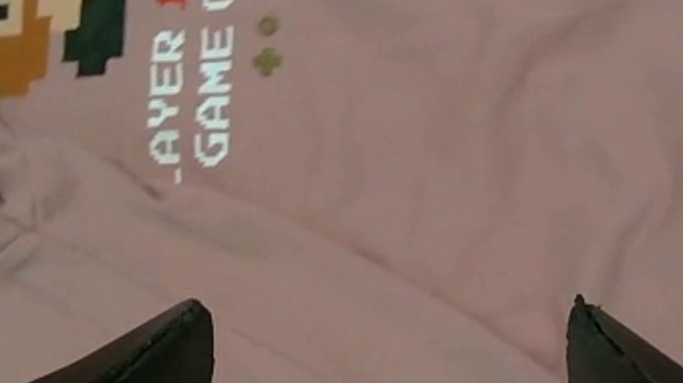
The pink cloth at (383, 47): still ahead of the fingertips after they advance 100 millimetres in the direction they face? Answer yes or no.
=> Yes
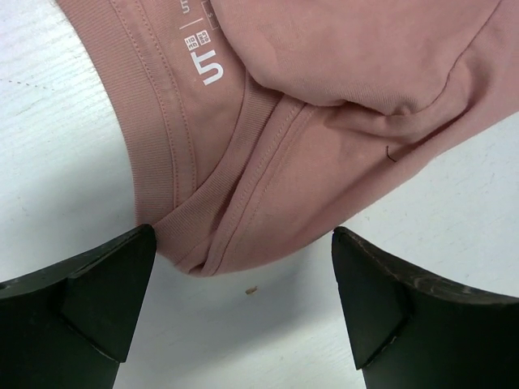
The pink cloth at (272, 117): still ahead of the fingertips after they advance 50 millimetres in the direction they face? Answer yes or no.
=> No
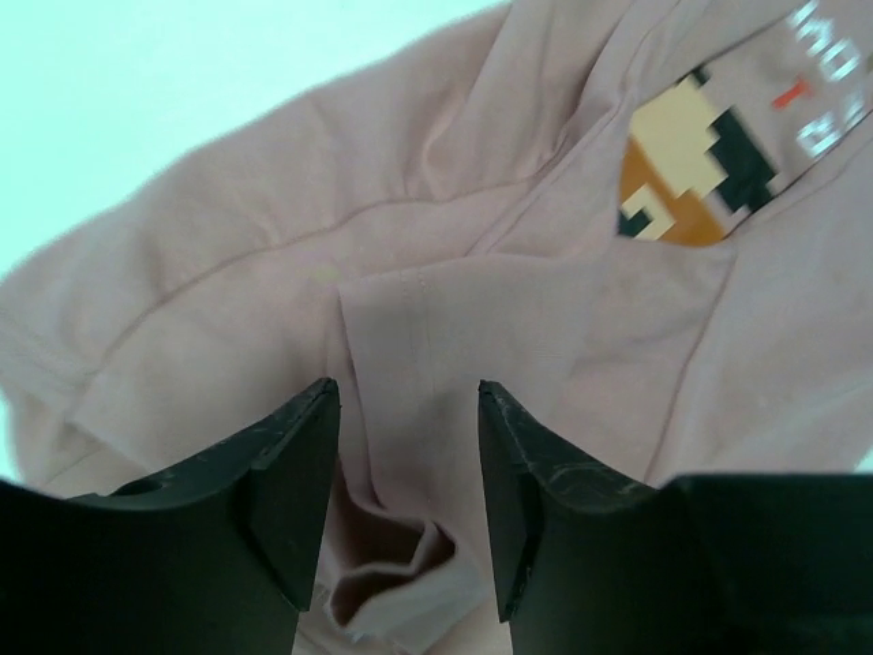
The pink cloth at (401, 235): still ahead of the fingertips after they advance 100 millimetres in the direction they face? Answer yes or no.
=> No
